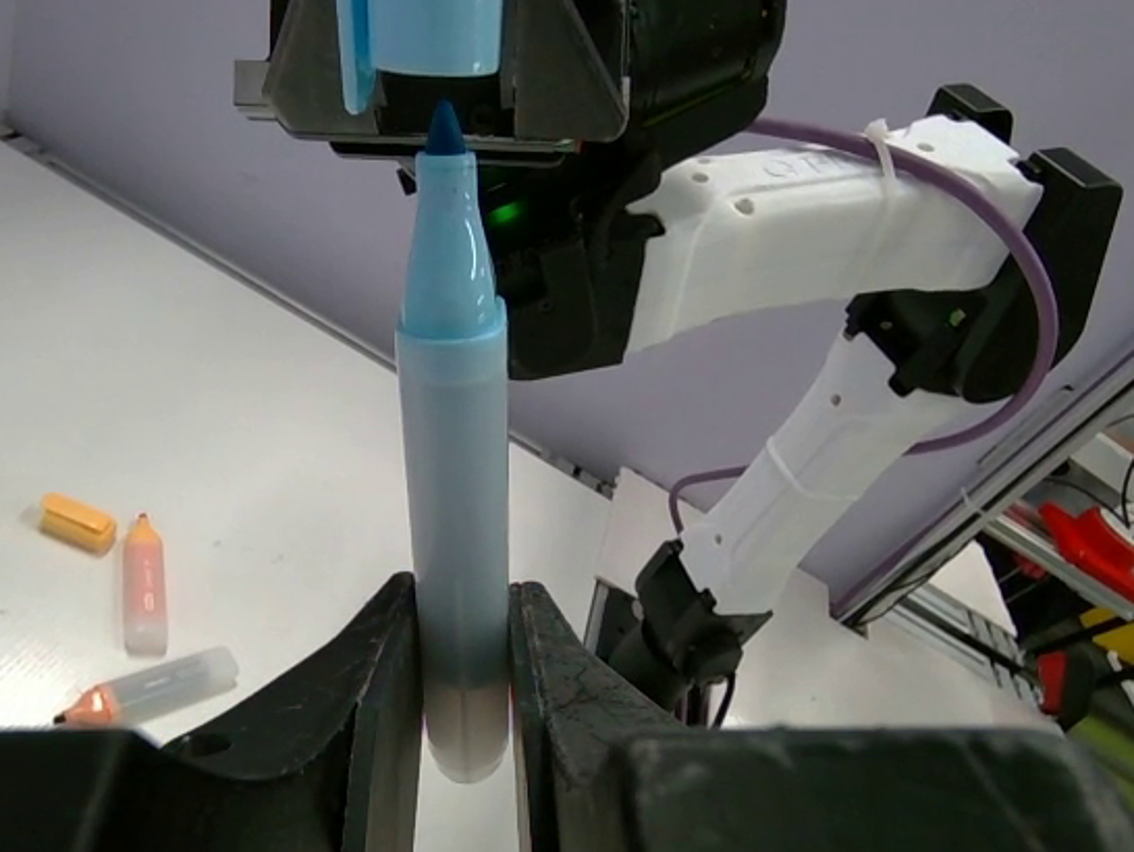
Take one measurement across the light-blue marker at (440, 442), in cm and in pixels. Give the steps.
True size ≈ 1.4 cm
Edges: (404, 444), (508, 441)
Size in pixels = sqrt((508 - 404)^2 + (444 - 441)^2) = 104 px
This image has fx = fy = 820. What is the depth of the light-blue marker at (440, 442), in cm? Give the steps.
Distance = focal length * true size / size in pixels = 820 * 1.4 / 104 = 11.0 cm
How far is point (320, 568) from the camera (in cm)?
58.7
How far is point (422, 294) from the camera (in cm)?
9.5
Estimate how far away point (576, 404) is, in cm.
84.5
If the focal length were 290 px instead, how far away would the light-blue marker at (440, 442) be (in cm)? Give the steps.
Distance = focal length * true size / size in pixels = 290 * 1.4 / 104 = 3.9 cm
